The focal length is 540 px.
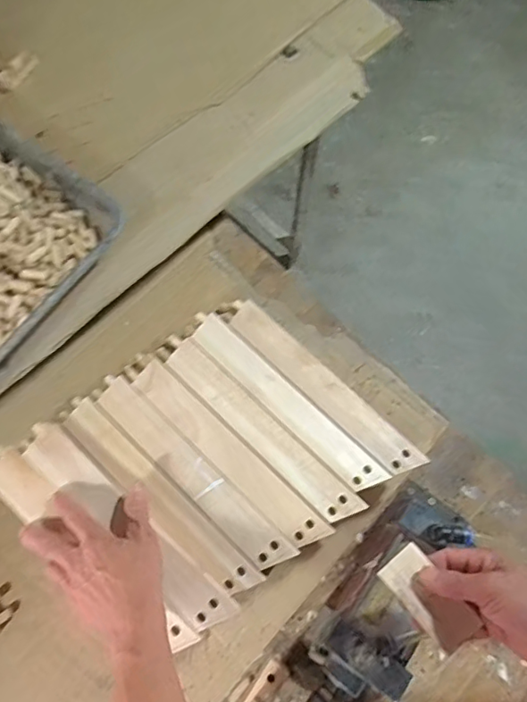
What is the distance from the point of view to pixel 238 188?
0.74 meters

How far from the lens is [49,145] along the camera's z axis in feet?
2.38

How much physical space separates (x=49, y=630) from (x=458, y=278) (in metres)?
1.28

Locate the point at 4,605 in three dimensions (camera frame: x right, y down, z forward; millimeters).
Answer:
(-303, 298, 627)

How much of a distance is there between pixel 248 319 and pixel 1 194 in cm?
34.2

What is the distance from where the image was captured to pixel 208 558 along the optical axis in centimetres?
58.1

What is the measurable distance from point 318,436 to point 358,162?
122.1 cm

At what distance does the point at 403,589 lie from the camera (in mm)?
494

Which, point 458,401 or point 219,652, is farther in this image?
point 458,401

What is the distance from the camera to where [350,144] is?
5.353ft

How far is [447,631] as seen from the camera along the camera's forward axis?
476 millimetres

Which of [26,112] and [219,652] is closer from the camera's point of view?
[219,652]

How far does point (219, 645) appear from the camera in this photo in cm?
62.3

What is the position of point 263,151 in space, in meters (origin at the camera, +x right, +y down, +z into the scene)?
(-0.001, -0.280, 0.751)

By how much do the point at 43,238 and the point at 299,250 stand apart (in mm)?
935

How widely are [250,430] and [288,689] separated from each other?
0.986ft

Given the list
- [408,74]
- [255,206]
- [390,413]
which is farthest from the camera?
[408,74]

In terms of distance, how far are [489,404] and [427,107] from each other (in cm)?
89.9

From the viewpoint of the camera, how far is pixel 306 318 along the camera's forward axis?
0.77m

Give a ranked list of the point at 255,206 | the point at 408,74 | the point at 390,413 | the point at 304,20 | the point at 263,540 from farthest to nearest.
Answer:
the point at 408,74, the point at 255,206, the point at 304,20, the point at 390,413, the point at 263,540

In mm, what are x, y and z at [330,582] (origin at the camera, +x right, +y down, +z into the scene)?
(82, 283, 655)

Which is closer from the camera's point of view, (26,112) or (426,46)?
(26,112)

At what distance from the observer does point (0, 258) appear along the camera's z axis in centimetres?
64.8
